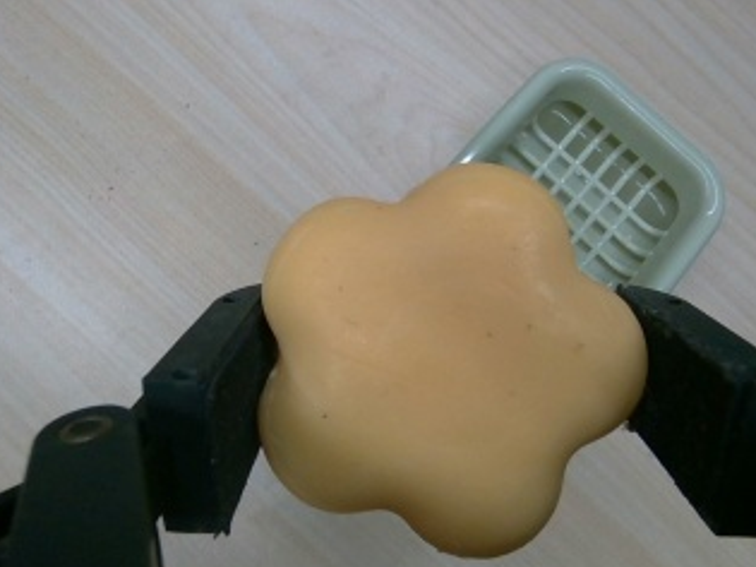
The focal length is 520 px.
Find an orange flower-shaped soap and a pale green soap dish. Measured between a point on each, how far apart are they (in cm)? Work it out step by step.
Orange flower-shaped soap: at (447, 359), depth ~ 7.5 cm
Pale green soap dish: at (608, 166), depth ~ 19.9 cm
Gap across the image ~ 9.2 cm
Depth gap = 19.9 - 7.5 = 12.4 cm
Straight-line distance = sqrt(gap across the image**2 + depth gap**2) = sqrt(9.2**2 + 12.4**2) = 15.4 cm
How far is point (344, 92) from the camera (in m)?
0.209
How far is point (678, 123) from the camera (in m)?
0.221
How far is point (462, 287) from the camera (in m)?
0.076
